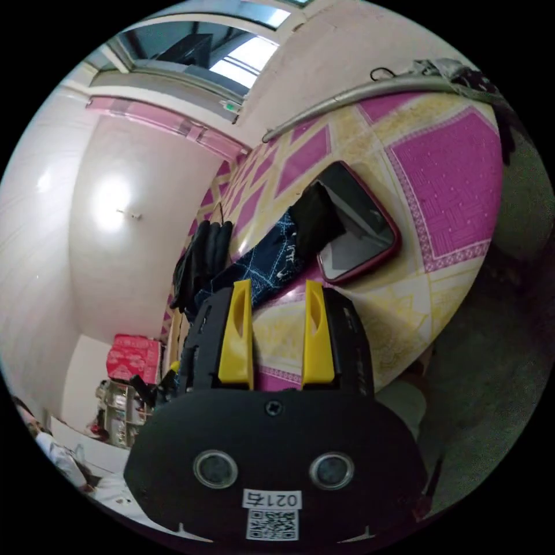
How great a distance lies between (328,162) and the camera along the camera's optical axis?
295 millimetres

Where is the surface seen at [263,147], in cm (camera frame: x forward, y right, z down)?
(93.7, -10.9, -94.7)

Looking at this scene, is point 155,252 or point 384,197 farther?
point 155,252

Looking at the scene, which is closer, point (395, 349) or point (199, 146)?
point (395, 349)

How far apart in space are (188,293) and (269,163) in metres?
0.676

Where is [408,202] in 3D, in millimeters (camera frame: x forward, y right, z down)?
(143, 151, -92)

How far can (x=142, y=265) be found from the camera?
1969 mm

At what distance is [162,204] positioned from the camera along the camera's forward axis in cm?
168.3

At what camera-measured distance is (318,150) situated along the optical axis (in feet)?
1.142

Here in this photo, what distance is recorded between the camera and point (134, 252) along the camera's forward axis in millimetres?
1822

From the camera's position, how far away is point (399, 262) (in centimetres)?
14.3

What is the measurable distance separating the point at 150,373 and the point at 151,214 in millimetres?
2706

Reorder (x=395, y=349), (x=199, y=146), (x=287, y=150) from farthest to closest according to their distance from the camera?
1. (x=199, y=146)
2. (x=287, y=150)
3. (x=395, y=349)

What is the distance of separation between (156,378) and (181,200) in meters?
2.998

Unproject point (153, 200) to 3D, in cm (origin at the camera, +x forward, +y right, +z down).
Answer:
(159.7, -161.5, -104.5)

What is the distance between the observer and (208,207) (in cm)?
194.4

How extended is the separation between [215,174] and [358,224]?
2219mm

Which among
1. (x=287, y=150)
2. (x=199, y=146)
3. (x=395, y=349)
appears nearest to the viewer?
(x=395, y=349)

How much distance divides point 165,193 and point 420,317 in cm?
246.3

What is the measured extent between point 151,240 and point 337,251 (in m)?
2.546

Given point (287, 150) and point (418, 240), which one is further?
point (287, 150)

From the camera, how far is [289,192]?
0.394 metres

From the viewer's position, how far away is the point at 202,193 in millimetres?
1819
